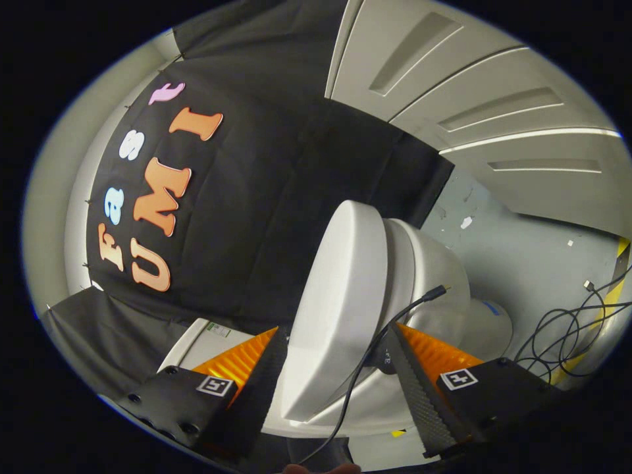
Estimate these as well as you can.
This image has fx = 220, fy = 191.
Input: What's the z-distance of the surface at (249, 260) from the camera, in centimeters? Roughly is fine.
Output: 114
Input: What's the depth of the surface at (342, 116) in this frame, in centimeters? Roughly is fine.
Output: 94
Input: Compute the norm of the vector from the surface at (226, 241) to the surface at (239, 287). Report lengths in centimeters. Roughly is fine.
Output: 32
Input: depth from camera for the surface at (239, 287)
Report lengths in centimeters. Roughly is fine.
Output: 119
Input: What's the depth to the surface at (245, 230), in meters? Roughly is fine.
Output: 1.09
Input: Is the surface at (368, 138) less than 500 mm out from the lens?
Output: no
